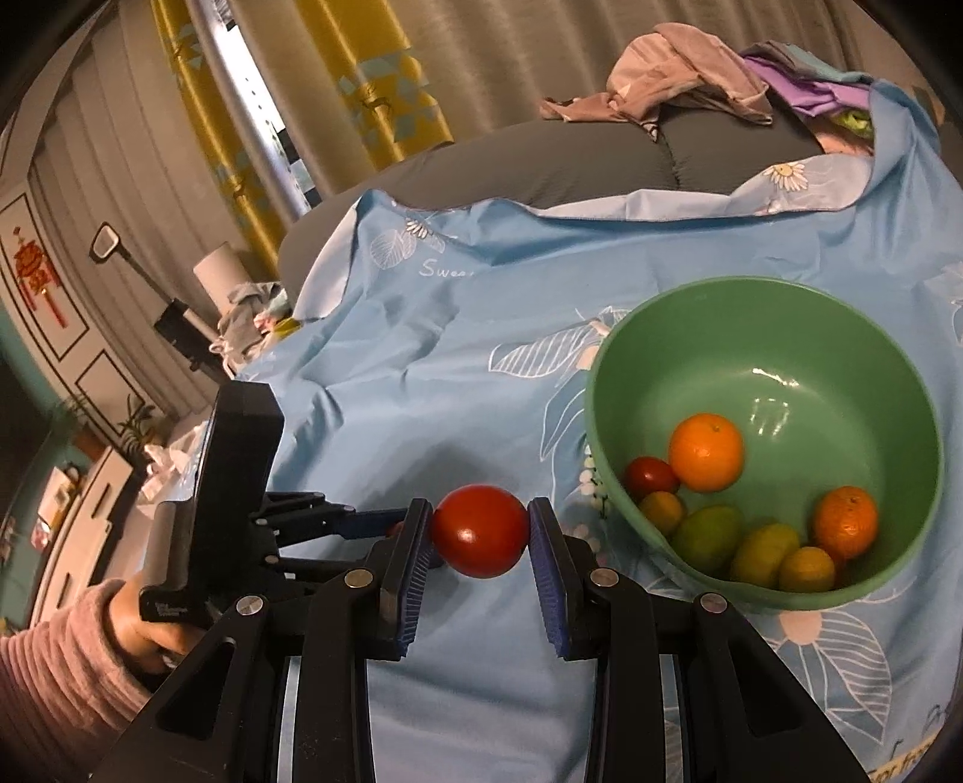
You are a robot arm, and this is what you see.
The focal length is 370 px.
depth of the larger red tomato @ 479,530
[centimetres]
10.6 centimetres
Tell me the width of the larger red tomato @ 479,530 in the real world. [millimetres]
31 millimetres
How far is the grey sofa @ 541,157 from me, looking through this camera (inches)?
17.9 inches
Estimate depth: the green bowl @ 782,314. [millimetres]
180 millimetres
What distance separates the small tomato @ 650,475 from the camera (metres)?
0.190 metres
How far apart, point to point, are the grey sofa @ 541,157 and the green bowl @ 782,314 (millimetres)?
432 millimetres
